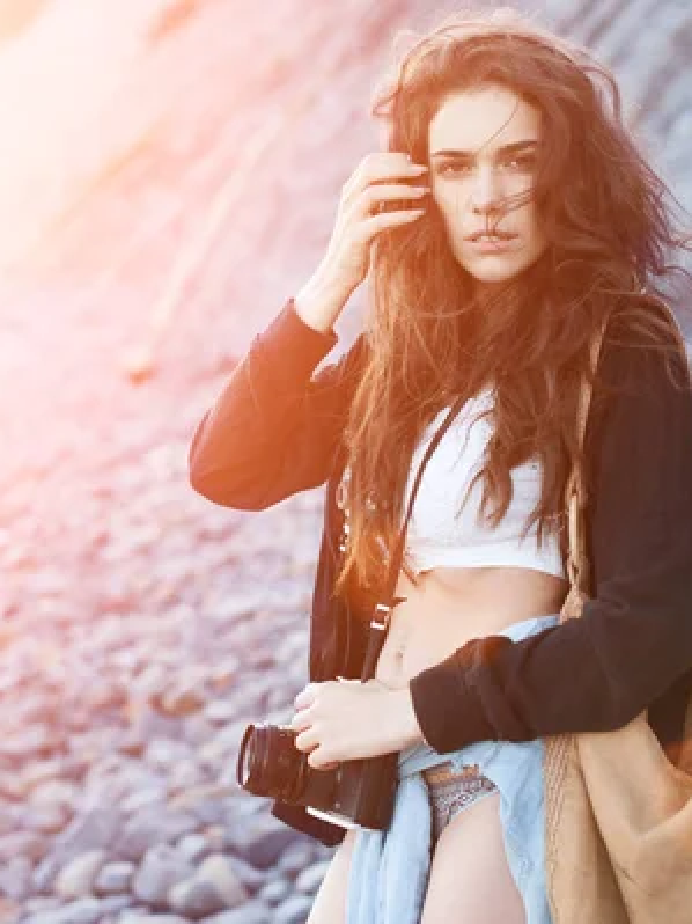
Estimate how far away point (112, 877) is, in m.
5.613
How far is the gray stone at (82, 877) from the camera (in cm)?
565.6
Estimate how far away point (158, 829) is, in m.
5.914
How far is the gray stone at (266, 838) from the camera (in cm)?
580.1
